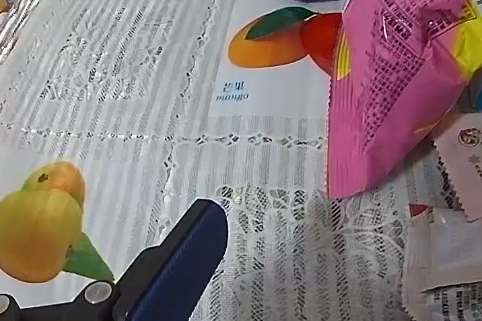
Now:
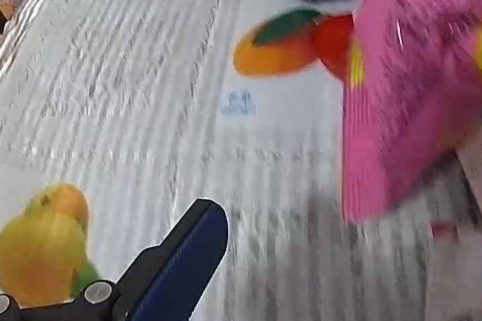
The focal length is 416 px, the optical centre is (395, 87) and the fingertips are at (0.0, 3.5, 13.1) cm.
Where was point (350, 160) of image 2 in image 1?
[335, 146]
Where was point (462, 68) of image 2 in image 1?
[440, 60]
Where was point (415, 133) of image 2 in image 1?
[396, 120]
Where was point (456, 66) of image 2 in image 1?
[434, 59]
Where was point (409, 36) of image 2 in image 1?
[393, 30]
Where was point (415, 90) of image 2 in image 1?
[397, 80]
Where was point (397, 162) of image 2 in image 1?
[379, 147]
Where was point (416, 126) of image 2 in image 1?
[397, 113]
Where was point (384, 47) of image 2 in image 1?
[370, 41]
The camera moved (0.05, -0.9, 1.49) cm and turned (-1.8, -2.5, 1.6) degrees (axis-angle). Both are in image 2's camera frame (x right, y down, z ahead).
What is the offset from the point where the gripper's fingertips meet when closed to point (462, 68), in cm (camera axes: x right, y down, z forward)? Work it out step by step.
Same point in image 1: (440, 60)
Lens distortion: small
With the camera's turn undone = (440, 60) rotated by (1.8, 2.5, -1.6) degrees = (458, 45)
Parallax in y = 45 − 68 = -23 px
Pixels from centre = 45 − 87 = -42 px
Depth = (focal length × move down − pixels from centre × move ahead) / parallax = (416 × (-0.9) − (-42) × 1.49) / (-23) = (-374.4 − (-62.58)) / (-23) = -311.82 / (-23) = 13.6 cm
Right of the camera = (x − centre x) × depth / focal length = (462 − 395) × 13.6 / 416 = 2.2 cm
Down from the camera = (y − centre y) × depth / focal length = (68 − 87) × 13.6 / 416 = -0.6 cm
From the fingertips = (right, down, depth) − fingertips = (2.2, -0.6, 13.6) − (0.0, 3.5, 13.1) = (2.2, -4.1, 0.5) cm
Would the fingertips close on that exact spot? no
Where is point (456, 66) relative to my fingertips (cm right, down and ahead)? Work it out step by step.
Same point in image 1: (434, 59)
Lens distortion: small
With the camera's turn undone = (434, 59) rotated by (1.8, 2.5, -1.6) degrees = (452, 44)
Parallax in y = 44 − 66 = -22 px
Pixels from centre = 44 − 87 = -43 px
Depth = (focal length × move down − pixels from centre × move ahead) / parallax = (416 × (-0.9) − (-43) × 1.49) / (-22) = (-374.4 − (-64.07)) / (-22) = -310.33 / (-22) = 14.1 cm
Right of the camera = (x − centre x) × depth / focal length = (456 − 395) × 14.1 / 416 = 2.1 cm
Down from the camera = (y − centre y) × depth / focal length = (66 − 87) × 14.1 / 416 = -0.7 cm
From the fingertips = (right, down, depth) − fingertips = (2.1, -0.7, 14.1) − (0.0, 3.5, 13.1) = (2.1, -4.2, 1.0) cm
Would the fingertips close on that exact spot? no
